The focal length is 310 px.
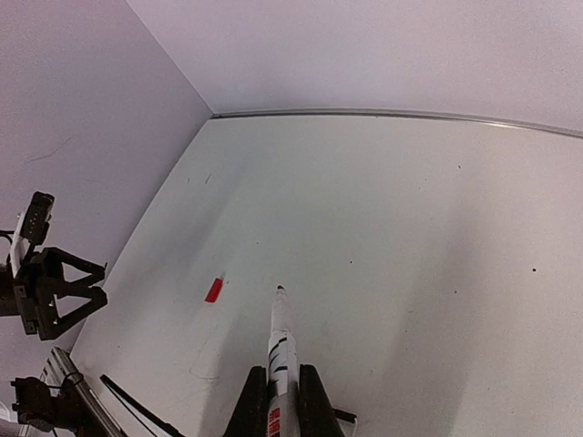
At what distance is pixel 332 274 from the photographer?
0.420 meters

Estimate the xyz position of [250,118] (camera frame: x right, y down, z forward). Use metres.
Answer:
(-0.083, -0.239, 0.720)

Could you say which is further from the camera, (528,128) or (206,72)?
(206,72)

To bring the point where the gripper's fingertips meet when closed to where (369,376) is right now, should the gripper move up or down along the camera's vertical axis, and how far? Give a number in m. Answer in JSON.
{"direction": "down", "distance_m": 0.133}

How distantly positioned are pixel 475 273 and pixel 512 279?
0.163 feet

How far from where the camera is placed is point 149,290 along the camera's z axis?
0.559 meters

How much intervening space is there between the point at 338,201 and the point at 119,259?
1.692 feet

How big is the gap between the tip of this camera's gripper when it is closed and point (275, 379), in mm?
8

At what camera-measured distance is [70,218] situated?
0.572 meters

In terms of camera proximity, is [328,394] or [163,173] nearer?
[328,394]

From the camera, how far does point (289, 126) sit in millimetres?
635

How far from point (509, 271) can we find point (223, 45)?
653 mm

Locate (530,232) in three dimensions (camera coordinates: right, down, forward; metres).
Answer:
(0.316, 0.017, 0.320)

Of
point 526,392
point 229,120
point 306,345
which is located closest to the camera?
point 526,392

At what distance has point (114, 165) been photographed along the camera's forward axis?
2.095 feet

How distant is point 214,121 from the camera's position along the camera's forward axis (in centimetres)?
78.8

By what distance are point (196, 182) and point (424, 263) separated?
19.74 inches

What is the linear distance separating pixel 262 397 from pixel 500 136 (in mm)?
514

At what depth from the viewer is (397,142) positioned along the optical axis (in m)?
0.491

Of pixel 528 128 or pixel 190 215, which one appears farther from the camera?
pixel 190 215

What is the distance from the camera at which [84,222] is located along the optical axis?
0.599 meters

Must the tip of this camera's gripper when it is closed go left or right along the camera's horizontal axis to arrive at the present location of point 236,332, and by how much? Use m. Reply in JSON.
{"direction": "left", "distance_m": 0.073}

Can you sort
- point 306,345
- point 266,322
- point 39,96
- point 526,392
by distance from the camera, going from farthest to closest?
point 39,96
point 266,322
point 306,345
point 526,392

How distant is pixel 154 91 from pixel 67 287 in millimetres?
575

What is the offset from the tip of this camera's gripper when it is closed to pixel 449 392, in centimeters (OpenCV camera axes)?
(17.8, 14.0, 18.3)

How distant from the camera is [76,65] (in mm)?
511

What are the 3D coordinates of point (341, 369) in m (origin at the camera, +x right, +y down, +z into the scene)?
(0.068, 0.181, 0.347)
